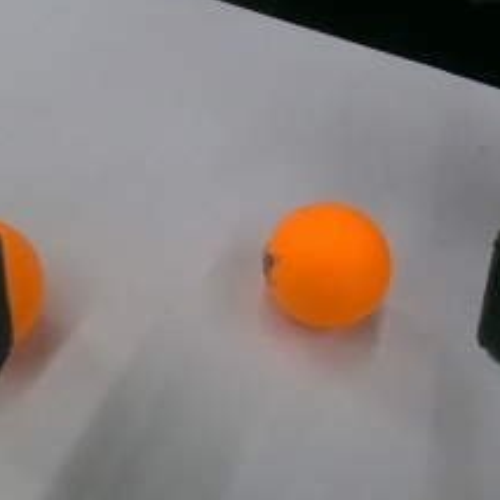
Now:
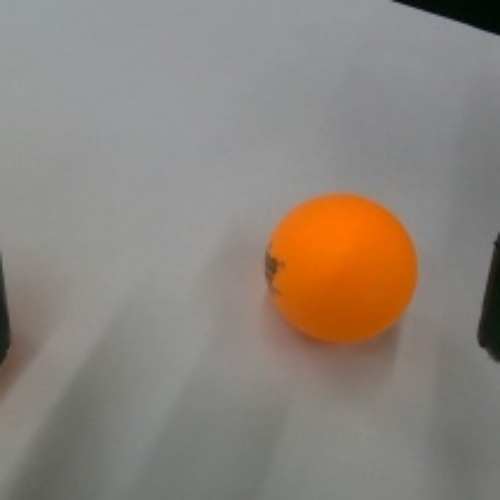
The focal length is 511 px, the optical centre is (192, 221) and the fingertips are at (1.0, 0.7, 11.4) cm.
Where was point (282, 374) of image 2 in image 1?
[279, 357]
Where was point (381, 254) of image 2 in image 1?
[361, 252]
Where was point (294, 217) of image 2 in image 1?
[288, 220]
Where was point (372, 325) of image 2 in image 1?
[353, 312]
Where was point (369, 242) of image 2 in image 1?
[351, 242]
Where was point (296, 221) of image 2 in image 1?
[290, 223]
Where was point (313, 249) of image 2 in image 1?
[303, 247]
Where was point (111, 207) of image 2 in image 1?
[132, 216]
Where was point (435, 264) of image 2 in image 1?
[410, 266]
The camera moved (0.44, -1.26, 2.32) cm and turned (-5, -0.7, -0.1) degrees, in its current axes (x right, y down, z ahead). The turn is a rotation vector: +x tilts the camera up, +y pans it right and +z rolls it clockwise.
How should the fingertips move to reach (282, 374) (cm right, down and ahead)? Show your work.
Match in image 1: (279, 357)
Lens distortion: small
Corrected for the turn = (279, 357) rotated by (5, 0.7, 0.1) degrees = (284, 311)
Parallax in y = 311 − 374 = -63 px
Pixels from centre = 311 − 221 = 90 px
Depth = (focal length × move down − pixels from centre × move ahead) ÷ parallax = (511 × (-1.26) − 90 × 2.32) ÷ (-63) = (-643.86 − 208.8) ÷ (-63) = -852.66 ÷ (-63) = 13.5 cm
Right of the camera = (x − centre x) × depth ÷ focal length = (282 − 192) × 13.5 ÷ 511 = 2.4 cm
Down from the camera = (y − centre y) × depth ÷ focal length = (374 − 221) × 13.5 ÷ 511 = 4.0 cm
From the fingertips = (right, down, depth) − fingertips = (2.4, 4.0, 13.5) − (1.0, 0.7, 11.4) = (1.4, 3.3, 2.1) cm
Is that point where the fingertips would close? no
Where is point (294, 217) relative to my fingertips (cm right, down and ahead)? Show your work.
Match in image 1: (288, 220)
Lens distortion: small
Corrected for the turn = (288, 220) rotated by (5, 0.7, 0.1) degrees = (295, 175)
Parallax in y = 175 − 217 = -42 px
Pixels from centre = 175 − 221 = -46 px
Depth = (focal length × move down − pixels from centre × move ahead) ÷ parallax = (511 × (-1.26) − (-46) × 2.32) ÷ (-42) = (-643.86 − (-106.72)) ÷ (-42) = -537.14 ÷ (-42) = 12.8 cm
Right of the camera = (x − centre x) × depth ÷ focal length = (294 − 192) × 12.8 ÷ 511 = 2.6 cm
Down from the camera = (y − centre y) × depth ÷ focal length = (217 − 221) × 12.8 ÷ 511 = -0.1 cm
From the fingertips = (right, down, depth) − fingertips = (2.6, -0.1, 12.8) − (1.0, 0.7, 11.4) = (1.6, -0.8, 1.4) cm
Is that point where the fingertips would close? no
